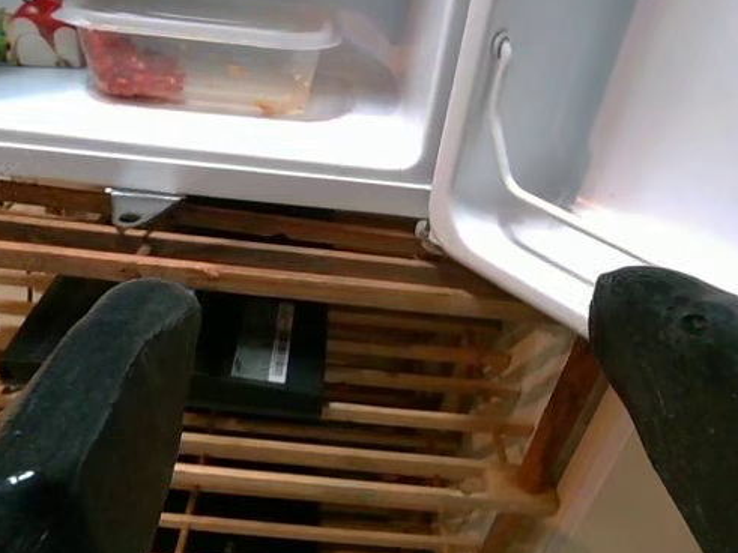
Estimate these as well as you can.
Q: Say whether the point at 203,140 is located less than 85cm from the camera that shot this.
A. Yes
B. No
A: A.
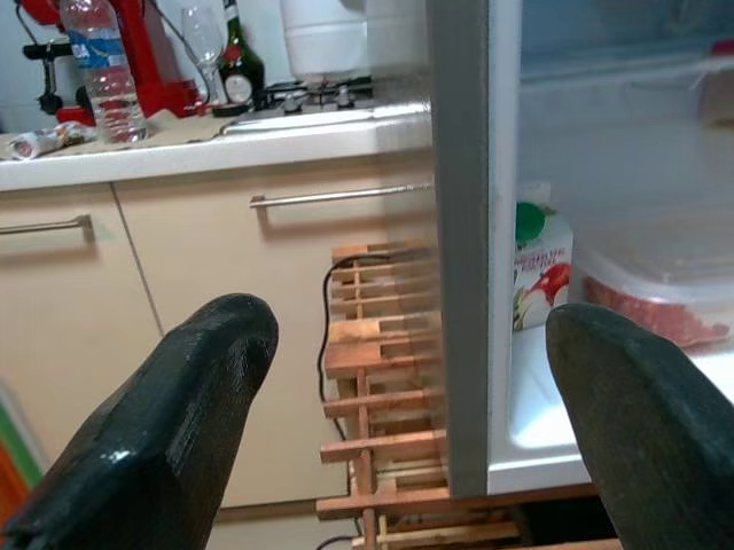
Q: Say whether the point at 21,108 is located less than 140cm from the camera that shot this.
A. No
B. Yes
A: B.
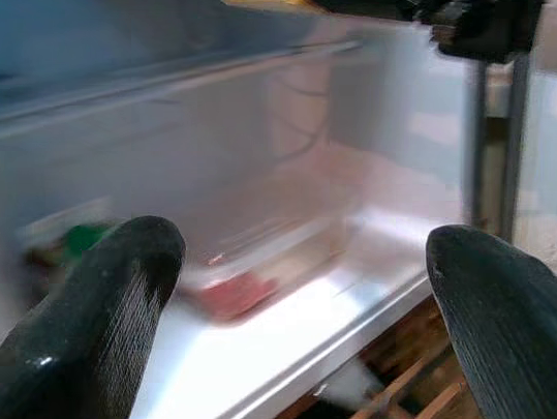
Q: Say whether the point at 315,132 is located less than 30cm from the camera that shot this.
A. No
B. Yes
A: A.
